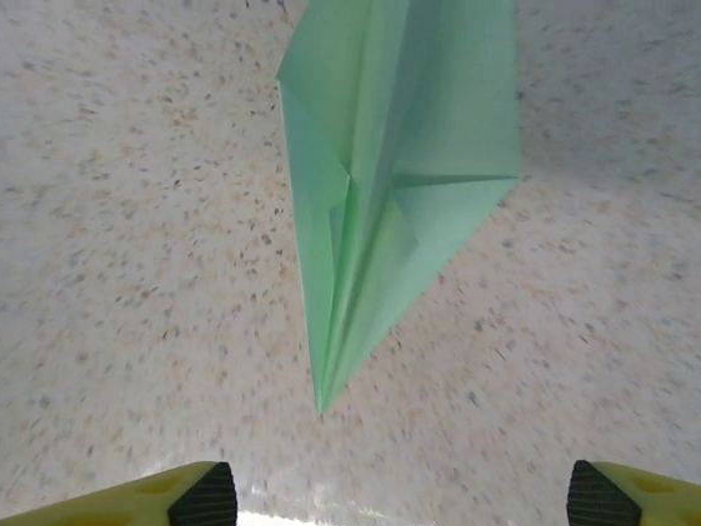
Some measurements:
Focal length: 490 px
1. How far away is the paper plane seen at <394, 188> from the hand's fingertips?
approximately 14.1 cm
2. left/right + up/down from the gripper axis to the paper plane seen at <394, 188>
left: 0.3 cm; up: 2.5 cm
